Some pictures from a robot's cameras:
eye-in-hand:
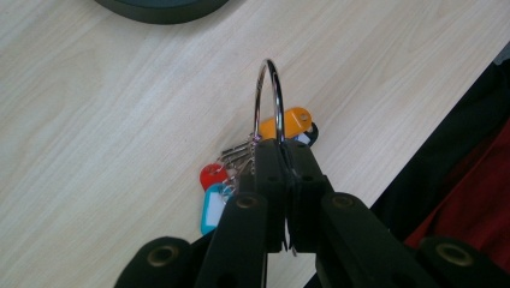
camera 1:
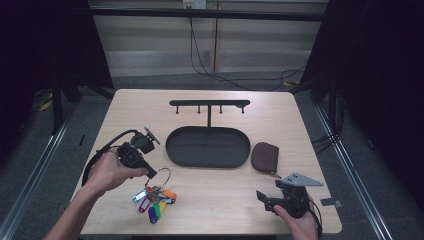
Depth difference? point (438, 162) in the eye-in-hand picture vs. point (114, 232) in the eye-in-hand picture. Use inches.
4.2 inches.

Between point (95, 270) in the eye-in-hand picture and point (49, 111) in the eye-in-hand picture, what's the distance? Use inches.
4.9 inches.

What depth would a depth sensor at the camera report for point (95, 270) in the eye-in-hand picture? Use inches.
7.8 inches.

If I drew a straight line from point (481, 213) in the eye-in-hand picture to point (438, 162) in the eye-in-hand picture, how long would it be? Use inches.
2.6 inches.

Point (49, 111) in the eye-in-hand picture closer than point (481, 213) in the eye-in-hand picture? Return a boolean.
True

